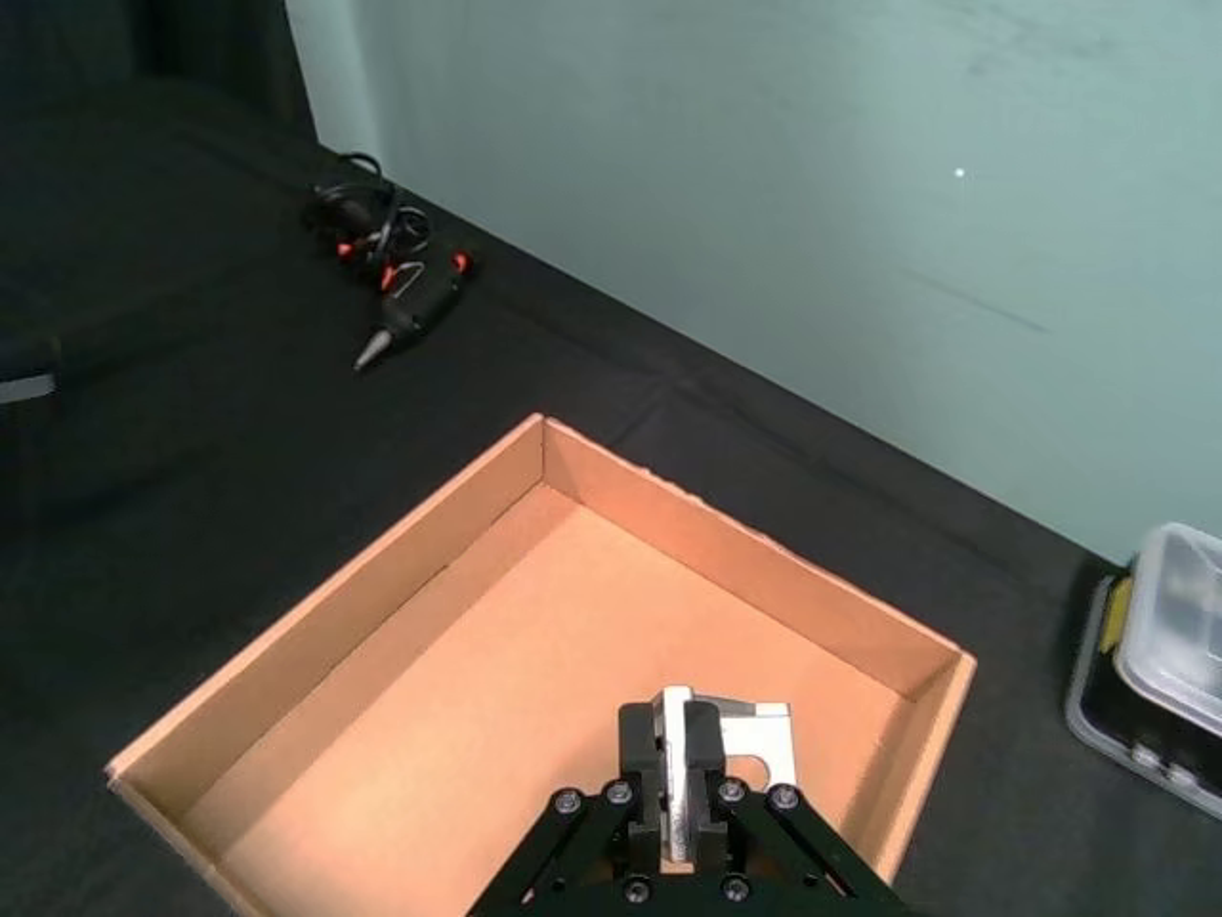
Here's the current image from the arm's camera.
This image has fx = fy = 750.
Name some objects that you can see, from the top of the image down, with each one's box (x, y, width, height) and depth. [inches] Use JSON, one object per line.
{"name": "cardboard box", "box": [109, 416, 865, 501], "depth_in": 10.5}
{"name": "clear plastic container", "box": [1115, 523, 107, 214], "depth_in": 10.4}

